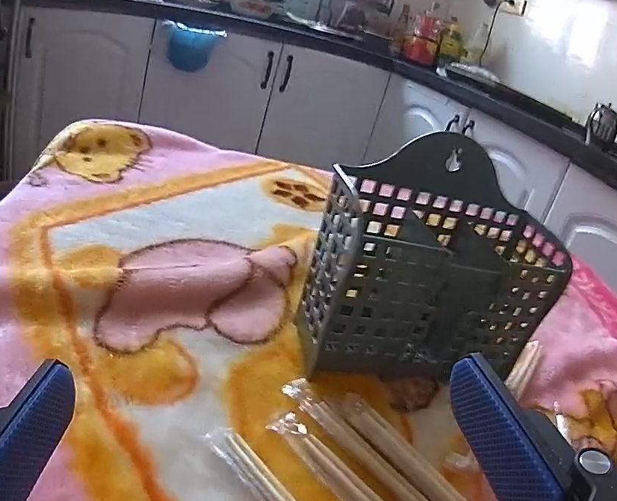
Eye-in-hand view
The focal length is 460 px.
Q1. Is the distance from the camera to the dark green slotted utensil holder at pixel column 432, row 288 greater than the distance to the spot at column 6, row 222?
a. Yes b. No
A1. b

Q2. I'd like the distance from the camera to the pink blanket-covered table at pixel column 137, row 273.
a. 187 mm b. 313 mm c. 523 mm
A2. b

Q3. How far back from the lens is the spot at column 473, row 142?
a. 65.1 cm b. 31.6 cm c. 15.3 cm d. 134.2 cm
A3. b

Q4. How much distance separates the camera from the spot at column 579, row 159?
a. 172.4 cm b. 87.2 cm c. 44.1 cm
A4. b

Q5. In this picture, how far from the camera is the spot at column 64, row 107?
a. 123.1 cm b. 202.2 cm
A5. a

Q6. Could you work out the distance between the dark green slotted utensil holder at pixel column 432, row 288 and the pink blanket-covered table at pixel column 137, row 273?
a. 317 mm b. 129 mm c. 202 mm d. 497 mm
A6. c

